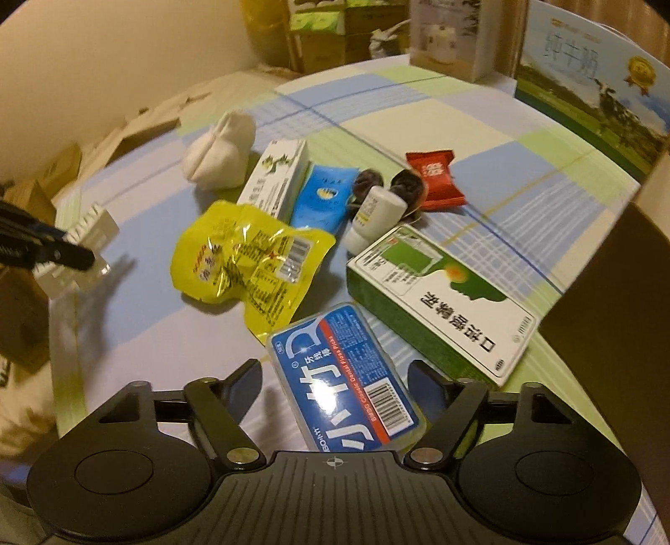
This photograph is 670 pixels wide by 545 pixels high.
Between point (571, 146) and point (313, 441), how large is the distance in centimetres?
48.4

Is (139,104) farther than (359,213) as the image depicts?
Yes

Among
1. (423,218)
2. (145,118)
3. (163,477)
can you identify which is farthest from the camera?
(145,118)

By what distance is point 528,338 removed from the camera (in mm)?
151

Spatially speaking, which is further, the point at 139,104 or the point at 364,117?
the point at 139,104

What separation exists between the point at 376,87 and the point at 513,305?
41.6cm

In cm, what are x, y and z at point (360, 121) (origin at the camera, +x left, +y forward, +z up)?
(-3.3, 35.1, 21.1)

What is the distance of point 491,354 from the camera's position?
0.15 m

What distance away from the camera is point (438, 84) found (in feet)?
1.39

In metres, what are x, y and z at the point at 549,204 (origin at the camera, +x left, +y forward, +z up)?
(-0.216, 0.253, 0.086)

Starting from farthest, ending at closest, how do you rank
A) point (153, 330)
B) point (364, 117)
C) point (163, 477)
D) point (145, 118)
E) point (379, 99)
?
point (145, 118) → point (379, 99) → point (364, 117) → point (153, 330) → point (163, 477)

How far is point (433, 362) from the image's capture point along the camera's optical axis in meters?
0.18

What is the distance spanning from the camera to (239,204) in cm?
22.5

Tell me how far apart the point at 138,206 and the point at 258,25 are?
1.42 metres

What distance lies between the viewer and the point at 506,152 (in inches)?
11.93

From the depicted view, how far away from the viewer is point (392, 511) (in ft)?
0.14

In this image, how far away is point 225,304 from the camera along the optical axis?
211 millimetres

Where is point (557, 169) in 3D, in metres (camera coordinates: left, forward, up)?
(-0.270, 0.286, 0.146)

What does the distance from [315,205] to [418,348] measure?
0.14 m

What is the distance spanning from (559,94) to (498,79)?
0.17 meters

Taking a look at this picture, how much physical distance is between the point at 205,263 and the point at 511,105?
0.50 metres

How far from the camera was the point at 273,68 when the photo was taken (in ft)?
4.09

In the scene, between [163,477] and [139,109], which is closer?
[163,477]
